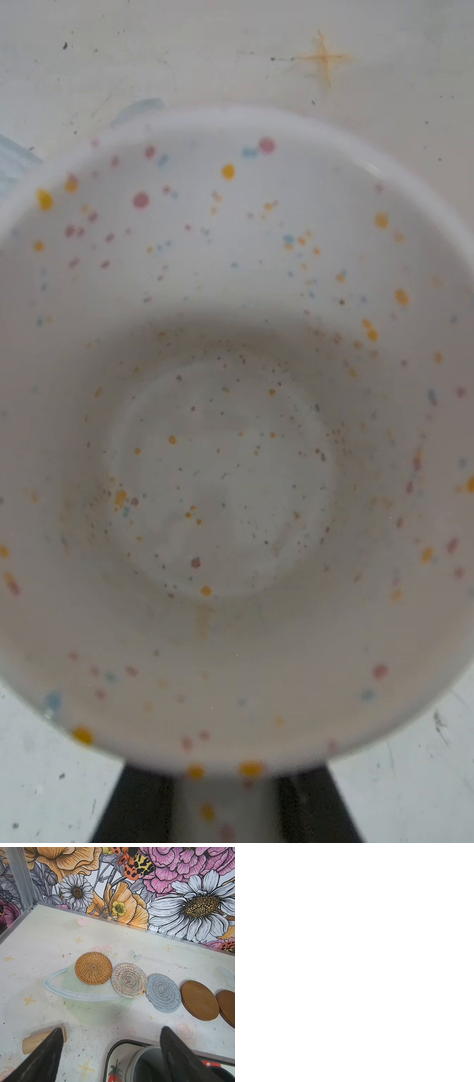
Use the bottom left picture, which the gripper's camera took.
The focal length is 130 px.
Seen from the camera, the grey cup seen at (144, 1062) lies at a depth of 10.3 inches.
The spot at (106, 944) is at a depth of 17.7 inches.
The spot at (193, 1057) has a depth from the camera of 2.7 inches.
The spot at (93, 903) and the grey cup seen at (144, 1062) are 19.7 inches apart.
The photo places the spot at (164, 870) at a depth of 15.9 inches.
The distance between the lens and the spot at (67, 1053) is 10.3 inches.
From the viewpoint of this photo, the spot at (121, 950) is 17.7 inches away.
